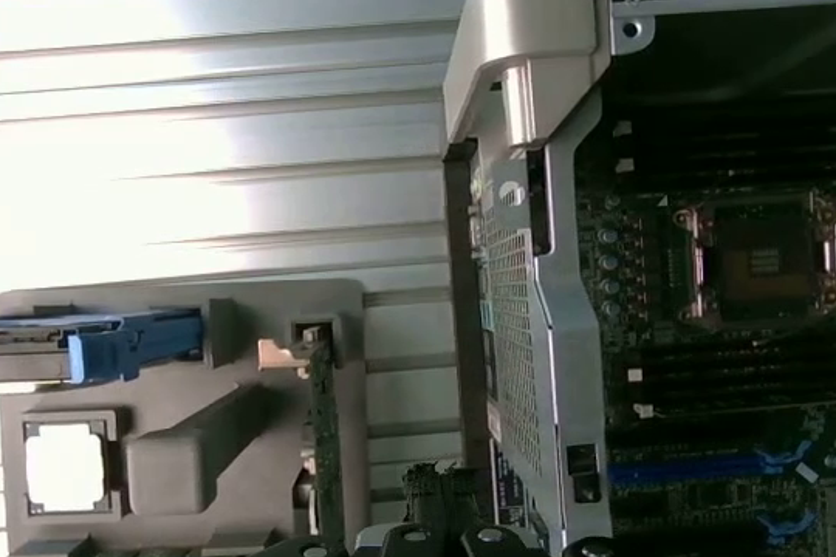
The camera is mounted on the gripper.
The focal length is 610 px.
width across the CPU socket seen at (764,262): 3 inches.
